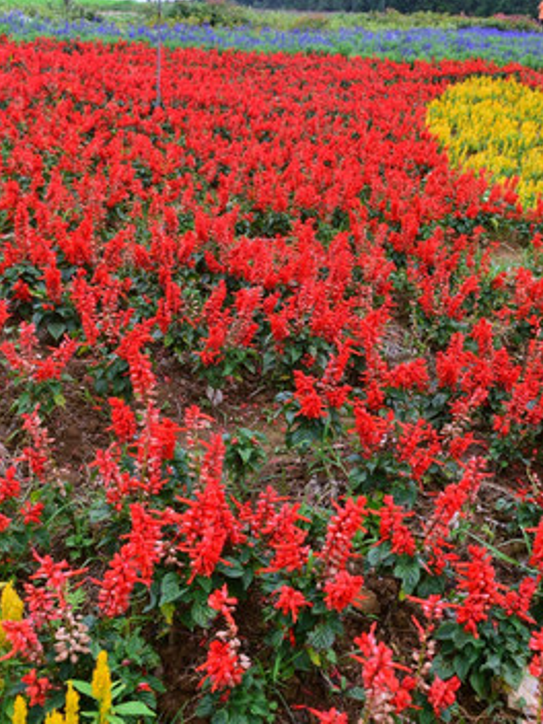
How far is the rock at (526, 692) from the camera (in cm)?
287.3
